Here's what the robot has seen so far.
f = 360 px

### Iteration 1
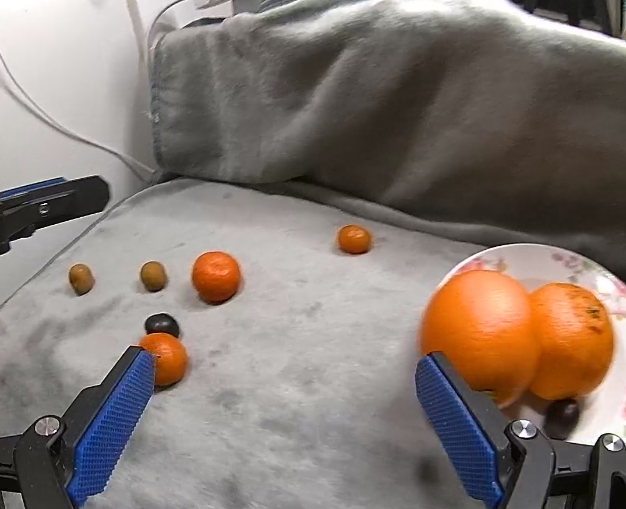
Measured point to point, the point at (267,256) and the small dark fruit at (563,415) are 0.262 m apart.
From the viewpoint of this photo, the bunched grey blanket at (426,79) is 0.250 m away.
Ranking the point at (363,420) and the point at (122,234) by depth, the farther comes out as the point at (122,234).

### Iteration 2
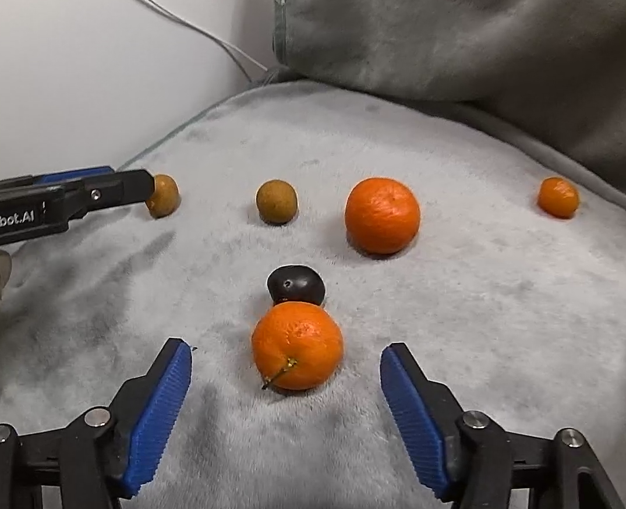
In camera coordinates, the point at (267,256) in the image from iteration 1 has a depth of 0.317 m.
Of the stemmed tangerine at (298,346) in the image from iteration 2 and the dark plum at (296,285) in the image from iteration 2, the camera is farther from the dark plum.
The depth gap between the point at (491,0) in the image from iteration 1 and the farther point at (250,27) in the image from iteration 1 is 0.076 m.
